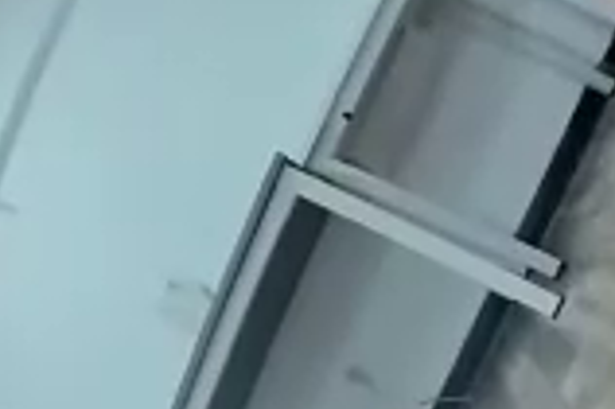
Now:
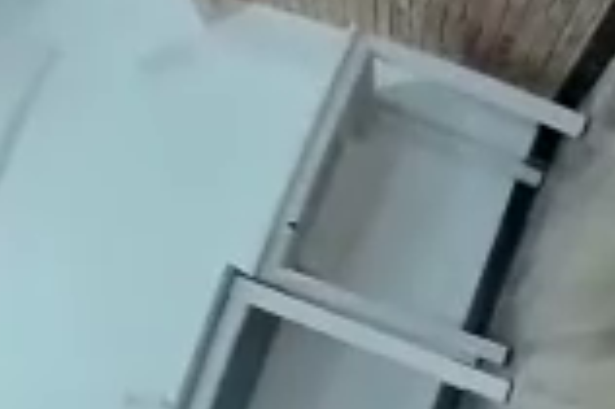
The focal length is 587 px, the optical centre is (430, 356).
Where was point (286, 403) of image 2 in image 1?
[328, 298]
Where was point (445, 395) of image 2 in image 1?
[491, 304]
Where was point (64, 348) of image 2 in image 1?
[109, 231]
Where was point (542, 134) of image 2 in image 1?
out of view
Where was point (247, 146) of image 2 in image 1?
[305, 31]
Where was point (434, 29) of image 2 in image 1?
out of view
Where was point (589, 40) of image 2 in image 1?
out of view
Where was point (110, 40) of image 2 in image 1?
out of view
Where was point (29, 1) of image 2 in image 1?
out of view
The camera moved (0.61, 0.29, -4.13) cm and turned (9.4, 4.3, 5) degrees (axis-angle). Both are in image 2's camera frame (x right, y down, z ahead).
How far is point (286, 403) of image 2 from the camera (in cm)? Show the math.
Same point in image 1: (328, 298)
Lens distortion: small
Corrected for the turn = (328, 298) rotated by (-9.4, -4.3, -5) degrees = (282, 406)
Disparity in x = 282 - 286 = -4 px, too small to triangulate
Estimated depth ≈ 210.6 cm
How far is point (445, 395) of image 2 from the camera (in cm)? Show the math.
Same point in image 1: (491, 304)
Lens distortion: small
Corrected for the turn = (491, 304) rotated by (-9.4, -4.3, -5) degrees = (446, 397)
Disparity in y = 397 - 395 = 2 px, too small to triangulate
Estimated depth ≈ 216.9 cm
